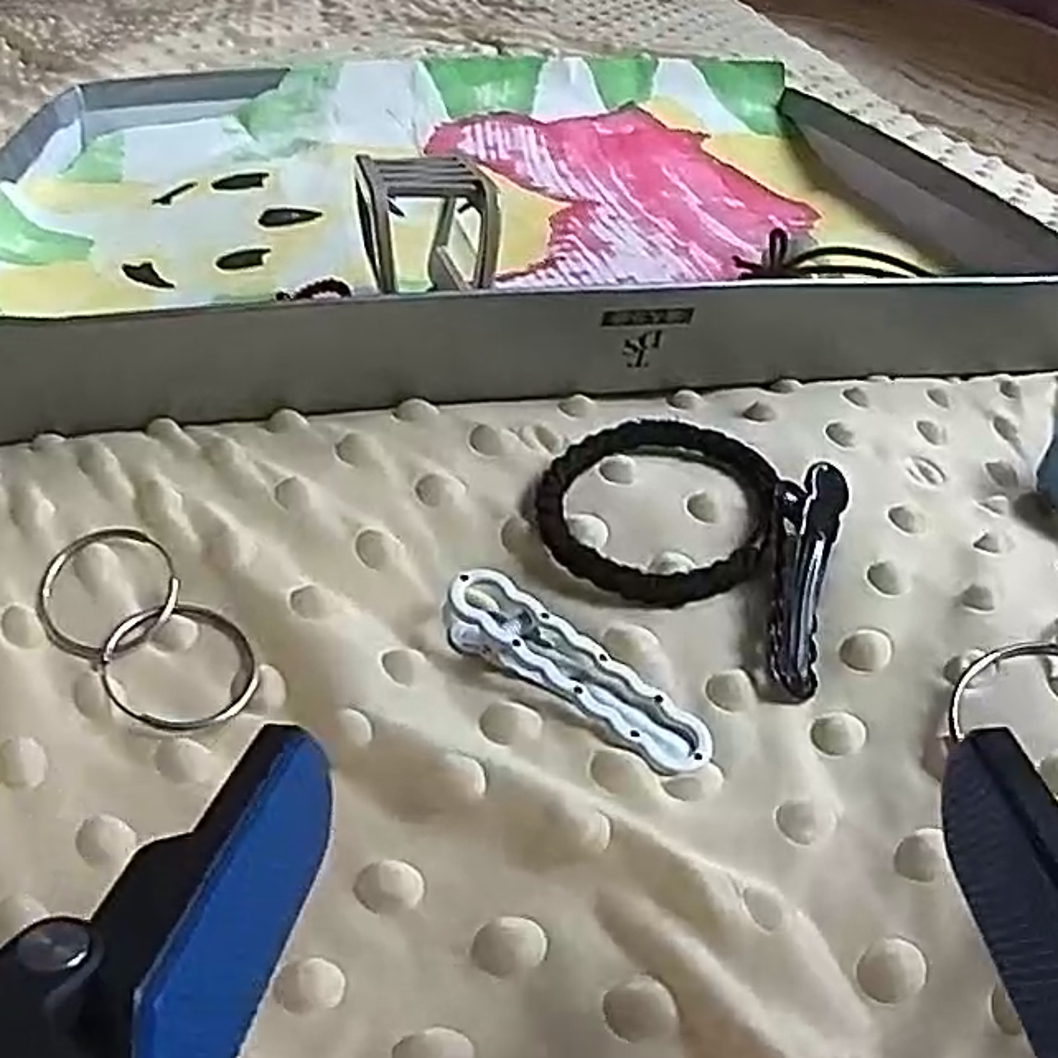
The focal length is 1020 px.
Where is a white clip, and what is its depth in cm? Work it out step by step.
Pixel: (580, 674)
Edges: (447, 590), (697, 770)
Size in the image = √((697 - 447)² + (770 - 590)²) = 308 px
True size ≈ 5.6 cm
Distance = focal length · true size / size in the image = 1020 · 5.6 / 308 = 18.5 cm
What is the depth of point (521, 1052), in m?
0.12
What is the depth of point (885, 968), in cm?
13.5
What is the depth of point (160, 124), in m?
0.38
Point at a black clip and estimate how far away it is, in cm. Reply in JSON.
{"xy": [803, 584], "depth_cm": 19.8}
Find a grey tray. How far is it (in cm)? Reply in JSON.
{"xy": [490, 373], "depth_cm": 23.5}
